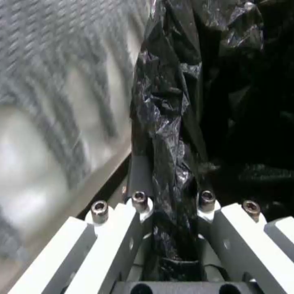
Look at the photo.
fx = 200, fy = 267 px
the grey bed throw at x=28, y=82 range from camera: 158 mm
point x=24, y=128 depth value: 160 mm
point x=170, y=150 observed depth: 110 mm
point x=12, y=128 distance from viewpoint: 154 mm
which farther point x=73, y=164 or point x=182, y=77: Point x=73, y=164
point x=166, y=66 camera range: 123 mm
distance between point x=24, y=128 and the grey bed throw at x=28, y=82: 28 mm
